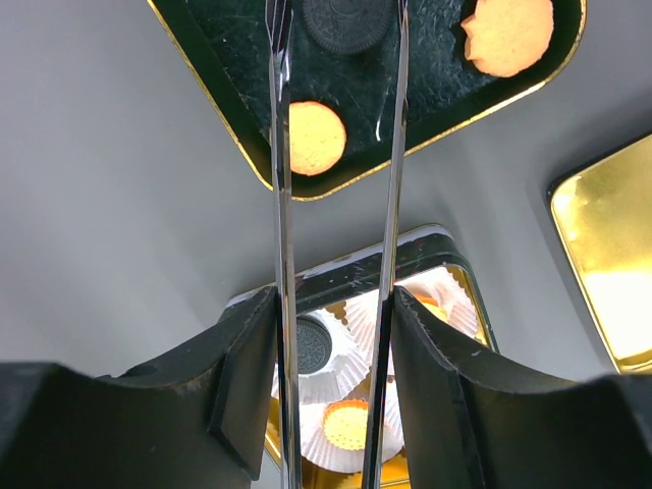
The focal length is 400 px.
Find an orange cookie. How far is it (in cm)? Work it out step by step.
Location: (507, 31)
Edge pixels: (467, 38), (549, 38)
Apparent size = 549 - 467 = 82 px
Actual size: about 3.9 cm
Depth = focal length * actual size / apparent size = 400 * 3.9 / 82 = 19.0 cm
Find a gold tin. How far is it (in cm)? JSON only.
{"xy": [601, 206], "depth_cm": 24.2}
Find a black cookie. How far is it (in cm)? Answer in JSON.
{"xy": [313, 336], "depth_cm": 27.7}
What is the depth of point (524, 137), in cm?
23.0
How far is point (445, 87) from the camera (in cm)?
21.9
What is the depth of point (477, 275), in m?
0.270
